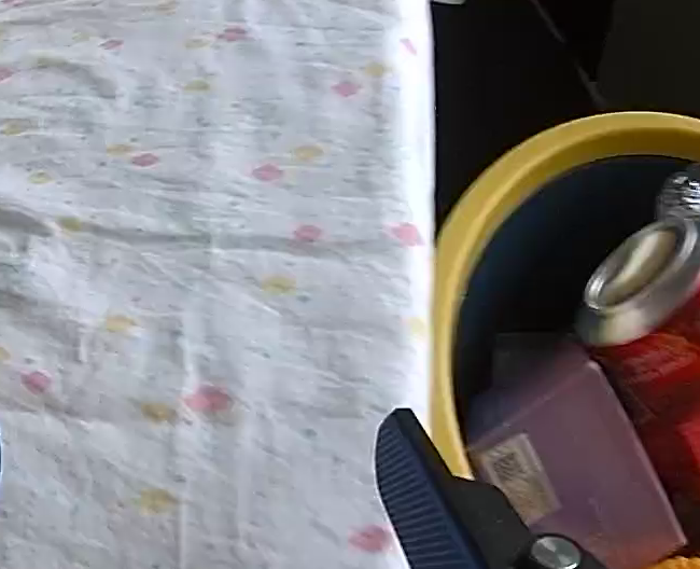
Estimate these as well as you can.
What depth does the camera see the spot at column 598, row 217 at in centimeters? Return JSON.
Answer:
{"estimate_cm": 29.3}
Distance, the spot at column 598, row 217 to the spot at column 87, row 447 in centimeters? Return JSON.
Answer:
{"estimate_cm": 23.9}
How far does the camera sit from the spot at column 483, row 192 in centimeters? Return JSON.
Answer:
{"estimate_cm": 25.3}
